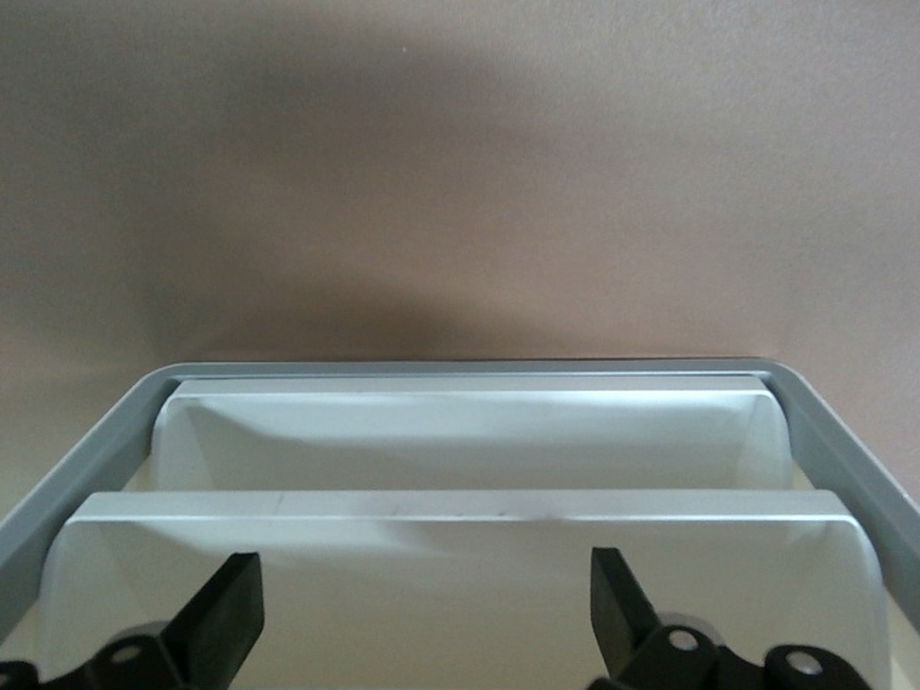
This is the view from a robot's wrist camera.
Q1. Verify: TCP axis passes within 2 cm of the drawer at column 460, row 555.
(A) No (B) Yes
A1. (B) Yes

